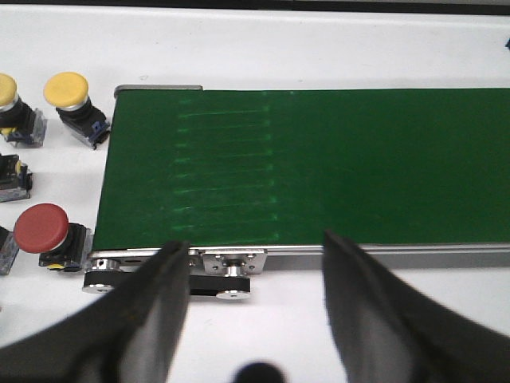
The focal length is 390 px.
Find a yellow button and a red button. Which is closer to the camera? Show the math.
Yellow button: pixel (66, 89), depth ≈ 34.5 cm
Red button: pixel (41, 227), depth ≈ 28.6 cm
Depths: 28.6 < 34.5
Closer: red button
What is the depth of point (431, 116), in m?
0.351
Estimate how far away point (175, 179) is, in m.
0.315
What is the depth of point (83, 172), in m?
0.391
